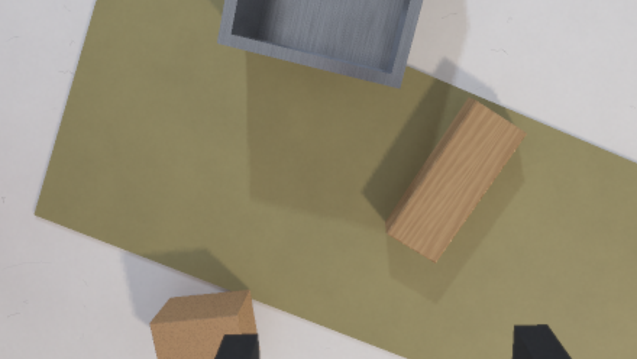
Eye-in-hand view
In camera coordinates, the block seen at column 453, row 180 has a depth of 38.4 centimetres.
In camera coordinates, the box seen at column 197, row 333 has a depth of 41.7 centimetres.
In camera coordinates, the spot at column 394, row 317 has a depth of 44.9 centimetres.
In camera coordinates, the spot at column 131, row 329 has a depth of 47.7 centimetres.
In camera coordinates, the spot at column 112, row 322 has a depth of 47.7 centimetres.
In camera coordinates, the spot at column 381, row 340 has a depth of 45.5 centimetres.
